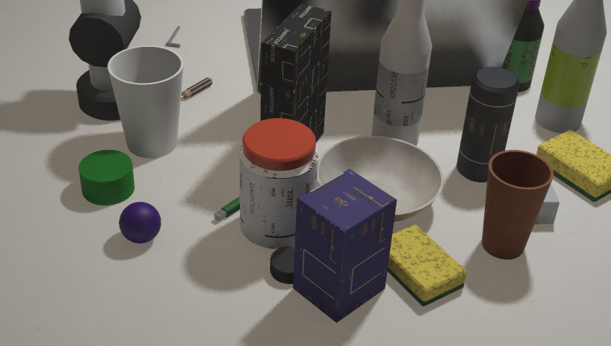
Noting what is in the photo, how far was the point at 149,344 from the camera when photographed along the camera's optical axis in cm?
85.5

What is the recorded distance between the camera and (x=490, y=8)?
111.2 cm

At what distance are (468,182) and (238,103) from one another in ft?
1.060

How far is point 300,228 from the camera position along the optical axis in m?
0.862

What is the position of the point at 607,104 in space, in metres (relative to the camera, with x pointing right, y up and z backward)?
(0.411, 0.093, -1.218)

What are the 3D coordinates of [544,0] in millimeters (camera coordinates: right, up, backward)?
(390, 282, -1457)

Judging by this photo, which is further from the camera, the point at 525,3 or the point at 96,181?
the point at 525,3

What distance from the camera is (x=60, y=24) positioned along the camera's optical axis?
4.370ft

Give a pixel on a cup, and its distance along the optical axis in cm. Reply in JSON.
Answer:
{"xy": [513, 202], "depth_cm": 90.9}

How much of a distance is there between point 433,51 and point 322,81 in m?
0.182

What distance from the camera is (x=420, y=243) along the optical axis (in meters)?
0.947

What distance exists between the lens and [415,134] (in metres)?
1.107

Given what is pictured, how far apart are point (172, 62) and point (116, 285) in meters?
0.293

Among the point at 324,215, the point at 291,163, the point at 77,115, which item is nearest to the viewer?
the point at 324,215

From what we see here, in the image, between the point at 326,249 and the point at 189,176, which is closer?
the point at 326,249

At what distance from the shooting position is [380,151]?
107.2 cm

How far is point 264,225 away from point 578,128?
1.554 ft

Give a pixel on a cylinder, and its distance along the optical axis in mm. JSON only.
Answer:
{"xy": [106, 177], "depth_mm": 997}

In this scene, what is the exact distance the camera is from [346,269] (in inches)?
33.30
